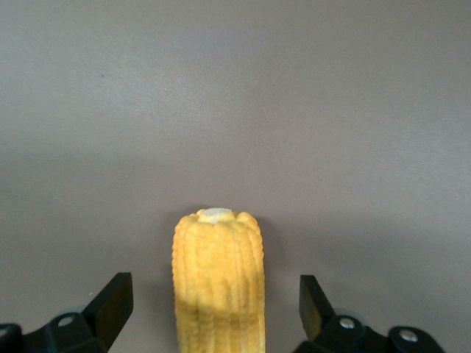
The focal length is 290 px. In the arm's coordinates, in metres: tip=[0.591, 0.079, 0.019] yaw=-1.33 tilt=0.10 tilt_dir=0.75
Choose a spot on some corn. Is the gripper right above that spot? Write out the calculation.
Corn: at (218, 283)
Where the gripper would land: (218, 281)
Offset right in the image ≈ 0.002 m
Offset up in the image ≈ 0.006 m
Image right, in the arm's axes = (cos(yaw), sin(yaw)) = (cos(-1.33), sin(-1.33)) = (0.238, -0.971)
Image up, in the arm's axes = (-sin(yaw), cos(yaw)) = (0.971, 0.238)
Move = offset right × image right + offset up × image up = 0.002 × (0.238, -0.971) + 0.006 × (0.971, 0.238) = (0.006, -0.001) m
New position = tip + move = (0.591, 0.079) + (0.006, -0.001) = (0.597, 0.078) m
Length of the move = √(0.006² + (-0.001)²) = 0.006 m
Lined up (within 0.02 m)? 0.006 < 0.02, so yes
